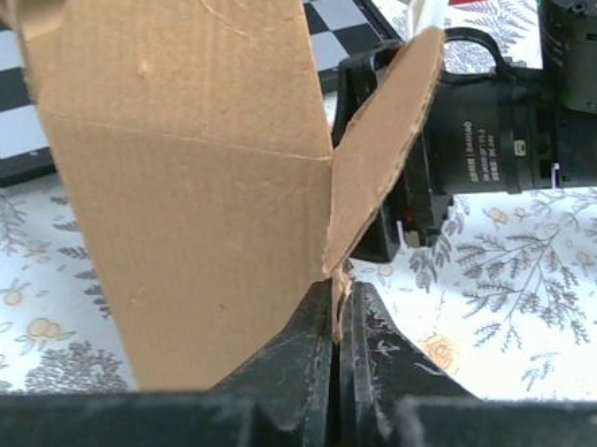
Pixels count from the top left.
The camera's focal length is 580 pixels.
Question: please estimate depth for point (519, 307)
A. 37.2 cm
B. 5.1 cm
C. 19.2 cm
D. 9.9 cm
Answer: A. 37.2 cm

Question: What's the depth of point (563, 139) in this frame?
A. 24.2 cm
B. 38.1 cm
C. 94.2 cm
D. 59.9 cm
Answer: A. 24.2 cm

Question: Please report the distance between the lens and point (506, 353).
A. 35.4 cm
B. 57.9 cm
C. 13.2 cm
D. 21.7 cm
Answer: A. 35.4 cm

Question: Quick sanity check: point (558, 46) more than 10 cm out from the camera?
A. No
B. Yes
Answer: B. Yes

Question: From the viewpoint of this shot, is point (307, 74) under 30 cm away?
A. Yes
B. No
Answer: A. Yes

